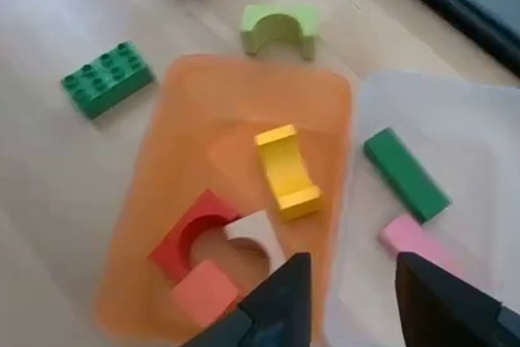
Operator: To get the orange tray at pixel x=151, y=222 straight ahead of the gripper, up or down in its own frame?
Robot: Down
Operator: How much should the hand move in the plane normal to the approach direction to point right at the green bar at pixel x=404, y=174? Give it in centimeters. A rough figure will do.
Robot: Right: 5 centimeters and down: 4 centimeters
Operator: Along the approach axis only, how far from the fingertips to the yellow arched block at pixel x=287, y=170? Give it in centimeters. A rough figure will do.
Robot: Around 20 centimeters
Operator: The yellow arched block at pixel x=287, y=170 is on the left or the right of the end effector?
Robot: Left
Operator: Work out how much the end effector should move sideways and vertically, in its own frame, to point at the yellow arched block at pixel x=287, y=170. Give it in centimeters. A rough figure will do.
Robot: Left: 3 centimeters and down: 3 centimeters
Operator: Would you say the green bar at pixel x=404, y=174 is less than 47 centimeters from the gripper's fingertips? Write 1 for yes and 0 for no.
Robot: 1
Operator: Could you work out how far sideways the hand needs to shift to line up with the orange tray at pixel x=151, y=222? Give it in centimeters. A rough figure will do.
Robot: Left: 13 centimeters
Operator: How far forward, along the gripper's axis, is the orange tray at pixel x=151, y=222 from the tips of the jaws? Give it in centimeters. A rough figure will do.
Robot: Around 17 centimeters
